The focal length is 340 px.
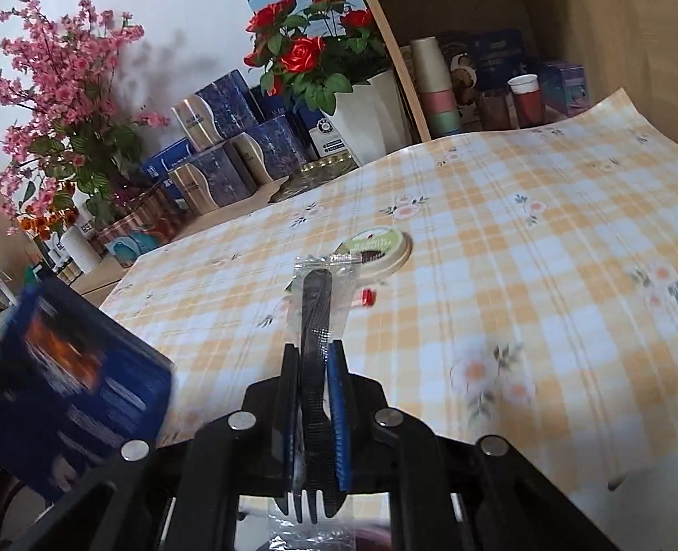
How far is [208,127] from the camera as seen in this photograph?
2.636 ft

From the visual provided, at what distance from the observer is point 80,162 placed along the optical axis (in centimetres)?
82.5

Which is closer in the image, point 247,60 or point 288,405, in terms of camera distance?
point 288,405

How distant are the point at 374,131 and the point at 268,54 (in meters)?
0.247

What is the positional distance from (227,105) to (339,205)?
1.554 ft

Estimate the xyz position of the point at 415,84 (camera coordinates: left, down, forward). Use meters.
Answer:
(-0.147, -0.349, 0.551)

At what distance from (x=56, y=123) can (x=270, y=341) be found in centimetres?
107.2

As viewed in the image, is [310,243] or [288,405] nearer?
[288,405]

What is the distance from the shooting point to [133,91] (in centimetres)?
90.0

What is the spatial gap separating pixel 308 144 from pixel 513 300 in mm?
740

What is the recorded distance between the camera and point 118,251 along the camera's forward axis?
857 mm

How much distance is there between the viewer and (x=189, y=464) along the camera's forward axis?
0.058 meters

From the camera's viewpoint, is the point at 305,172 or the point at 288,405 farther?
the point at 305,172

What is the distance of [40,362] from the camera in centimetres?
14.7

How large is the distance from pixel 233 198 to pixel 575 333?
865 millimetres

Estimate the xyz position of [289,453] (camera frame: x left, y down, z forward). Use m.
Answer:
(0.011, 0.041, 0.071)

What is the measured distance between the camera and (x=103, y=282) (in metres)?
0.953

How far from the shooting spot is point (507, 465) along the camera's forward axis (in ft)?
0.195

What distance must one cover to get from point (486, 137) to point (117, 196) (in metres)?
1.144

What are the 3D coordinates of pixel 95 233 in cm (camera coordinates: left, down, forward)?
(104.8, -18.2, 120.4)

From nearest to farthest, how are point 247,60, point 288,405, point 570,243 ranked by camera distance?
point 288,405, point 570,243, point 247,60

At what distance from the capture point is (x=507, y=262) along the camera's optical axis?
309 mm

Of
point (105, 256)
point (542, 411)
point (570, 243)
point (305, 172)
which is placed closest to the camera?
point (542, 411)
